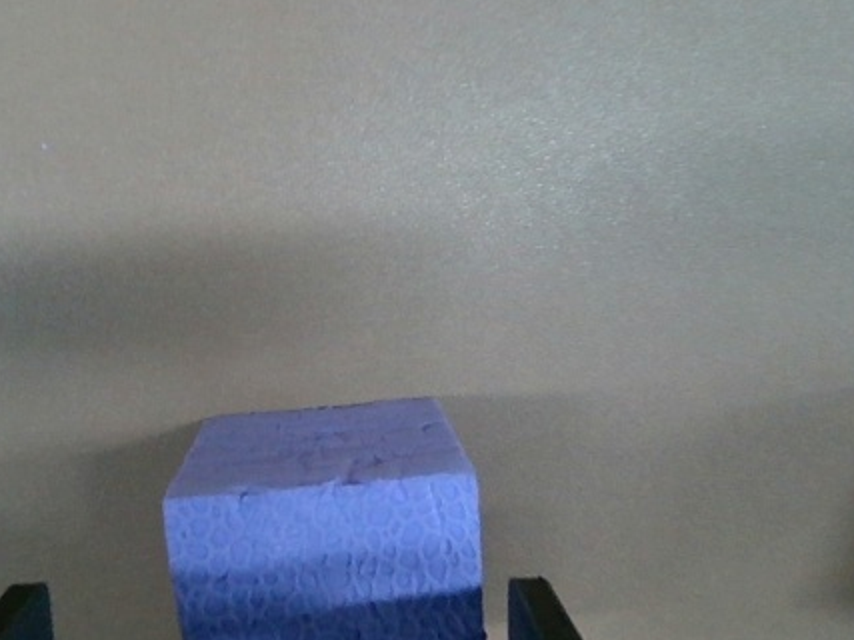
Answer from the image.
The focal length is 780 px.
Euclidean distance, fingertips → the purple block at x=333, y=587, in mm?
That's about 25 millimetres.
